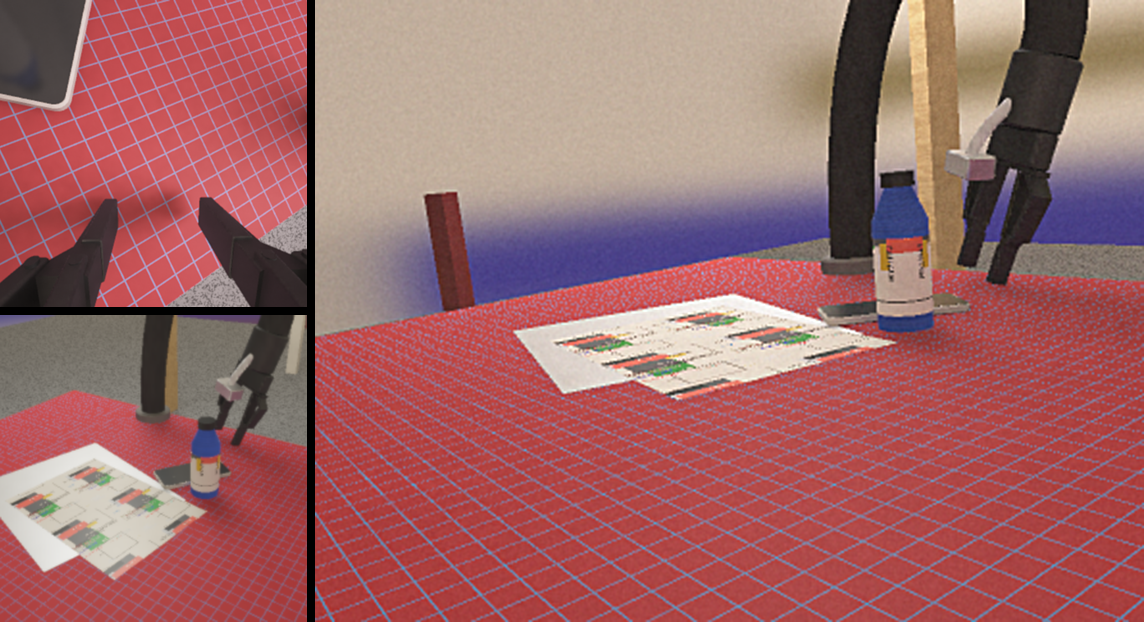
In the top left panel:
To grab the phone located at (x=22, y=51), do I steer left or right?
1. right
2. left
2. left

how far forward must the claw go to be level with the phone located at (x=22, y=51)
1.6 cm

